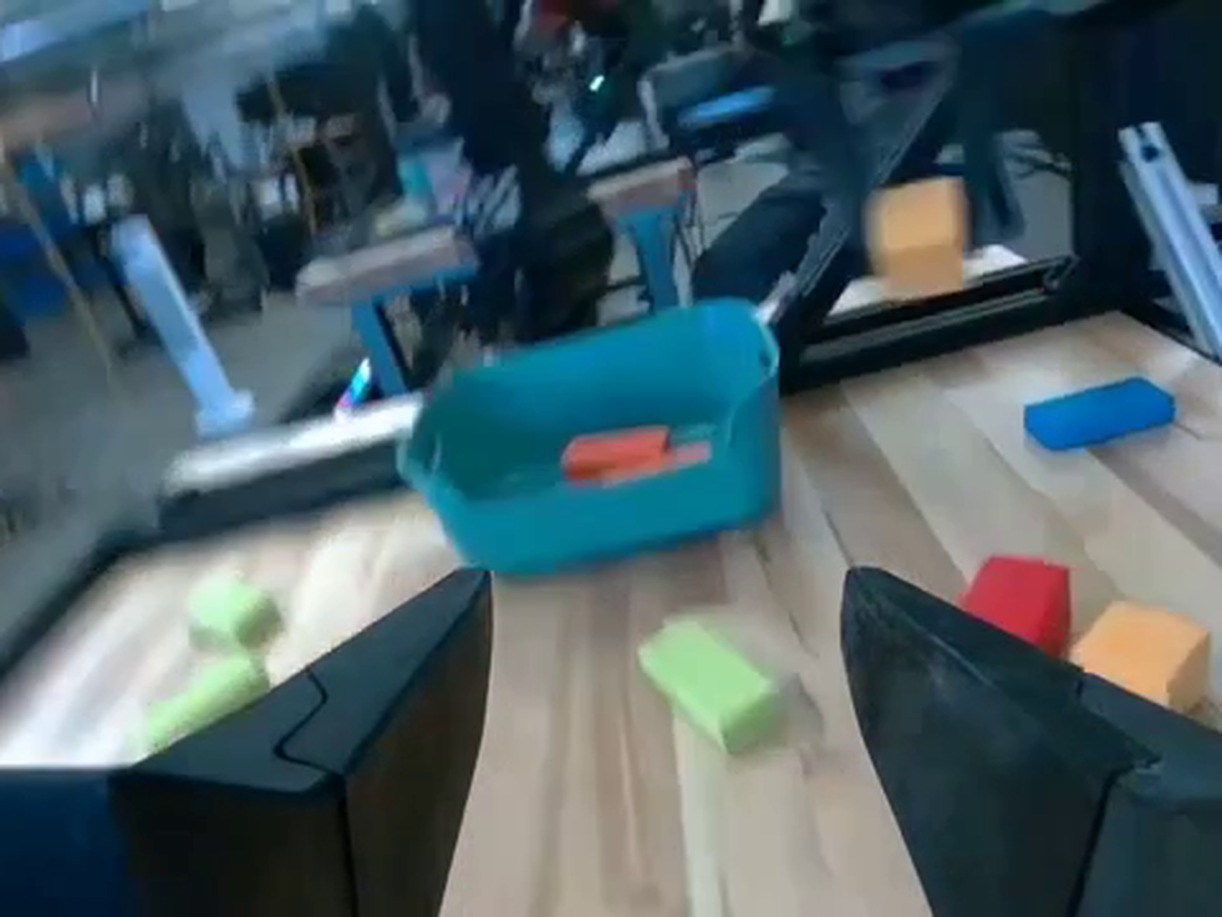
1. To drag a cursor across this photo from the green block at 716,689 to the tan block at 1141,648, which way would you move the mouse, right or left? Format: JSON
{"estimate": "right"}
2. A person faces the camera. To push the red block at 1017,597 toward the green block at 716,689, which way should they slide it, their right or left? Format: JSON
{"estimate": "right"}
